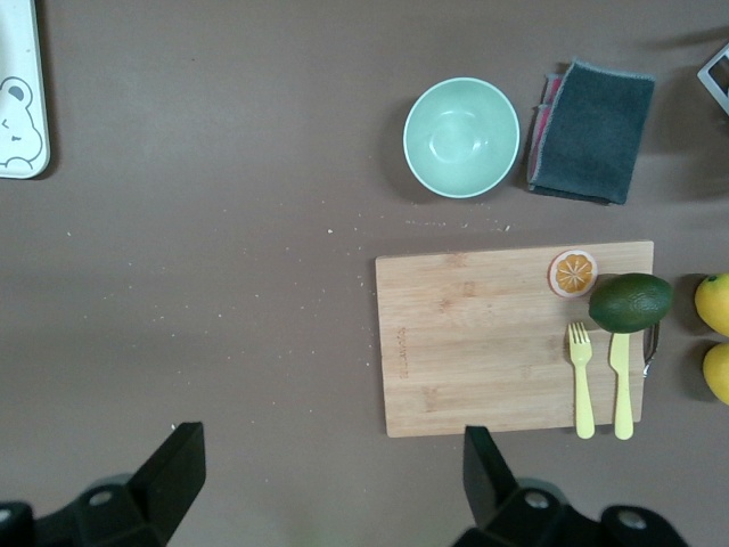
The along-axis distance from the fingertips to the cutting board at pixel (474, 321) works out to 37.0 centimetres.
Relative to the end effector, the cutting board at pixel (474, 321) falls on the right.
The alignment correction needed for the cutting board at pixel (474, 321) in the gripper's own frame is 14.5 centimetres to the right and 4.0 centimetres down.
